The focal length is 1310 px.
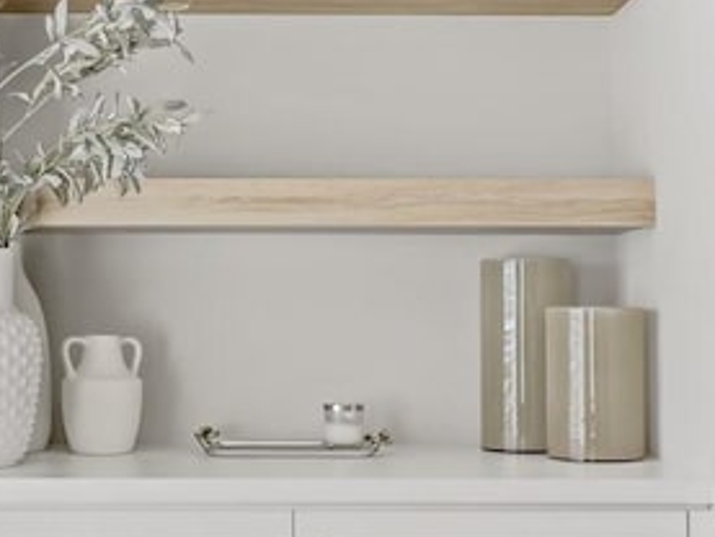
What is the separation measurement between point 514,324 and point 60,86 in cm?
79

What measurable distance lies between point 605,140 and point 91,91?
0.88 meters

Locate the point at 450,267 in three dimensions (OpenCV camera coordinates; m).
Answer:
(0.16, 0.00, 2.25)

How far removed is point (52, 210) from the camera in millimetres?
1916

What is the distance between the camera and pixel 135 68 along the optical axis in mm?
2228

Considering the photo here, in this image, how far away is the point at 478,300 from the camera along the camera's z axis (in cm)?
225

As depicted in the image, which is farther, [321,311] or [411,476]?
[321,311]

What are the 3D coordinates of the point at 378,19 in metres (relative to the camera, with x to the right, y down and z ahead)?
(0.03, -0.42, 2.26)

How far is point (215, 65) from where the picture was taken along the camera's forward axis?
2.24 meters

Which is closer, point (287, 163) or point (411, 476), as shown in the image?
point (411, 476)

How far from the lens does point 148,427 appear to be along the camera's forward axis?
2187mm

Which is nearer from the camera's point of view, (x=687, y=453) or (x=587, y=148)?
(x=687, y=453)

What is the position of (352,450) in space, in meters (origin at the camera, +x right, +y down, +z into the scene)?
(-0.01, 0.28, 2.00)

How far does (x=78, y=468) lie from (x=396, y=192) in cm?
62

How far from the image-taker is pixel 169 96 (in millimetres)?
2235

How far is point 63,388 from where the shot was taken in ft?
6.65

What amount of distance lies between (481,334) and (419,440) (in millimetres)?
216

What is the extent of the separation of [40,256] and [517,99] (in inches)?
33.7

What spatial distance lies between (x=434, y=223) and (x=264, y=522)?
0.53m

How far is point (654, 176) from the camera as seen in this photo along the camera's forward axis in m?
2.00

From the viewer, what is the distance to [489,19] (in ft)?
7.47
